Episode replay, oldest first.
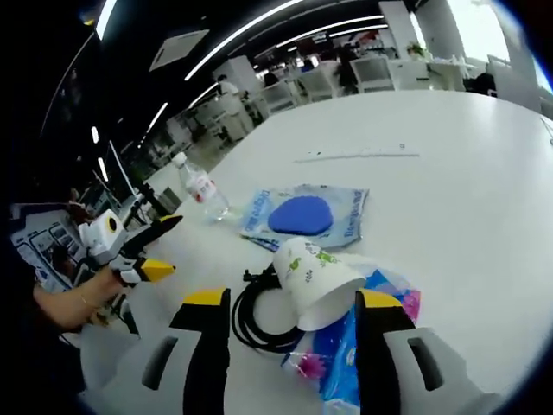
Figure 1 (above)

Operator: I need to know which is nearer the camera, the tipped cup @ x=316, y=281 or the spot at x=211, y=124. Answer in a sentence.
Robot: I'd say the tipped cup @ x=316, y=281.
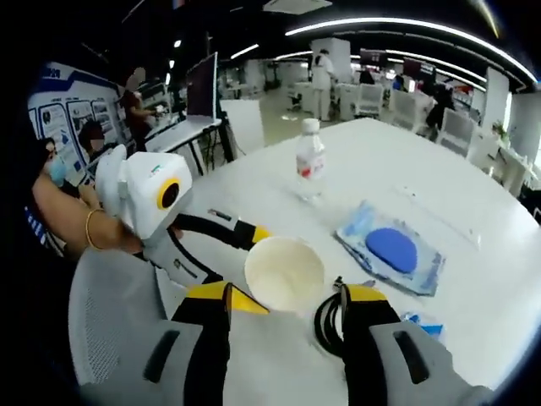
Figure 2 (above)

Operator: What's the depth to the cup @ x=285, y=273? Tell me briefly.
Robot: Estimated at 0.156 m.
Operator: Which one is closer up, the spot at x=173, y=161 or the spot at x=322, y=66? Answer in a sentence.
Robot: The spot at x=173, y=161 is the nearer one.
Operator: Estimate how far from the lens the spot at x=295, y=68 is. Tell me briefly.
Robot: Looks like 4.259 m.
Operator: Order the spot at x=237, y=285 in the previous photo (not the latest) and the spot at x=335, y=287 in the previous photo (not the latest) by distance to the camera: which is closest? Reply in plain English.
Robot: Going with the spot at x=335, y=287 in the previous photo (not the latest).
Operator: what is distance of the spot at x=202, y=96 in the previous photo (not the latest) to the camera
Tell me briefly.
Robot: Somewhere near 4.391 m.
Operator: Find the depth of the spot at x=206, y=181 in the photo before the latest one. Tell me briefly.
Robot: About 0.361 m.
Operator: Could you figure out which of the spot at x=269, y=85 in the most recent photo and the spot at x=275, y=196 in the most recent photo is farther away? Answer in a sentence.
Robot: I'd go with the spot at x=269, y=85 in the most recent photo.
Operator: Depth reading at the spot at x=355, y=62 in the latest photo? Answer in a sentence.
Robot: That's 3.381 m.
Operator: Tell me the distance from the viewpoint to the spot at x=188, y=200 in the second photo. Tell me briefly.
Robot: Close to 0.164 m.
